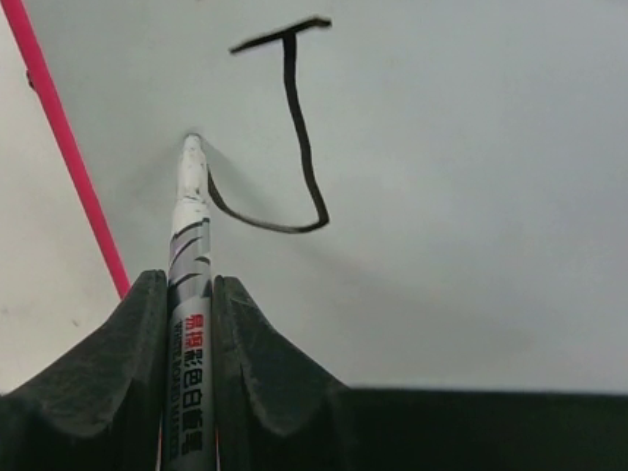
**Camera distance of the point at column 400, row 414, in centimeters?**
3.4 cm

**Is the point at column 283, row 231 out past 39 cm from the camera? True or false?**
False

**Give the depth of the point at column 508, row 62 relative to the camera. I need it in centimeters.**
16.5 cm

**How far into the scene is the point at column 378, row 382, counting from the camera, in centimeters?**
26.6 cm

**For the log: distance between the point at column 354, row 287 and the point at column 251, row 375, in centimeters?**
14.4 cm

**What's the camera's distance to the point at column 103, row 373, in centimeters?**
8.3 cm

